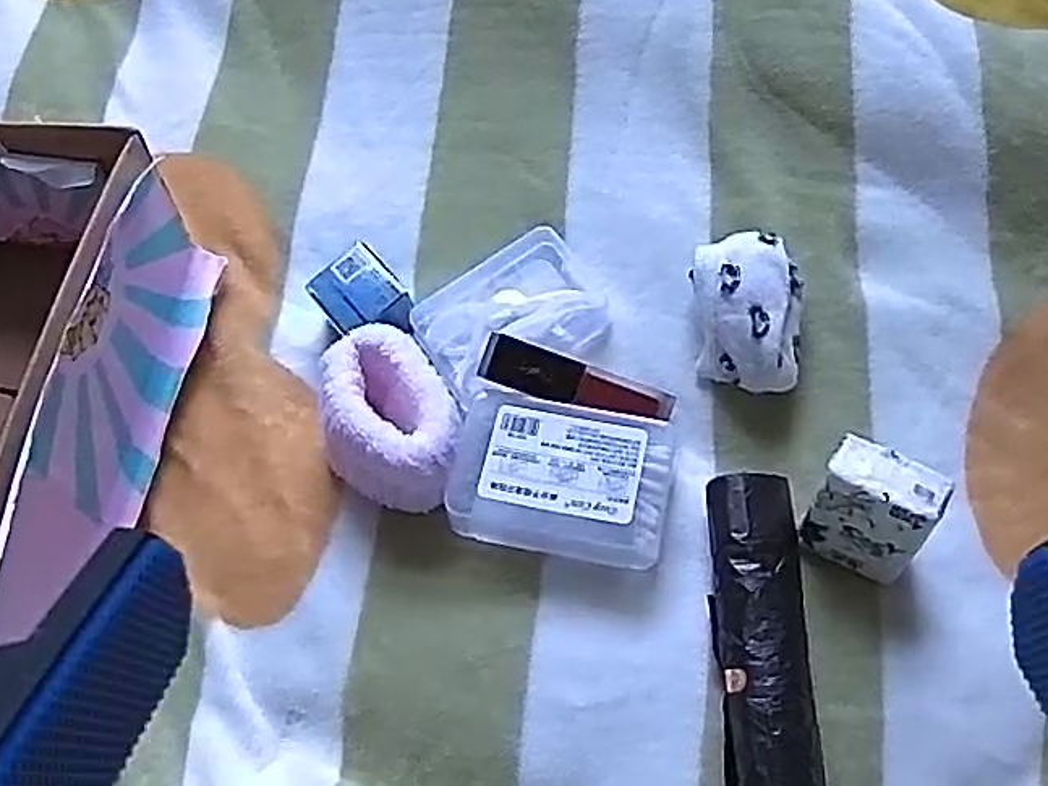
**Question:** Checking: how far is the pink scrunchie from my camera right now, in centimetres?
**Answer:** around 40.2 cm

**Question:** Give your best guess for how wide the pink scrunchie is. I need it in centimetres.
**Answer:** around 5.6 cm

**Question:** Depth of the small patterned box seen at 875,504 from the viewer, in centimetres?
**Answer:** around 35.1 cm

